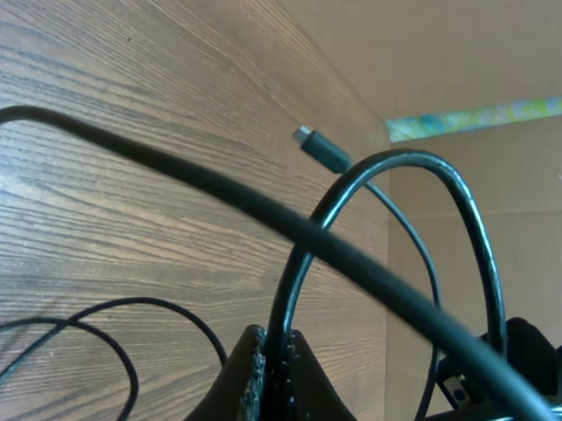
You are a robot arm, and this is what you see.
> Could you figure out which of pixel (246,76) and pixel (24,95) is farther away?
pixel (246,76)
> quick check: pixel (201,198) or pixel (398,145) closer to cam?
pixel (201,198)
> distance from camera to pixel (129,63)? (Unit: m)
0.371 m
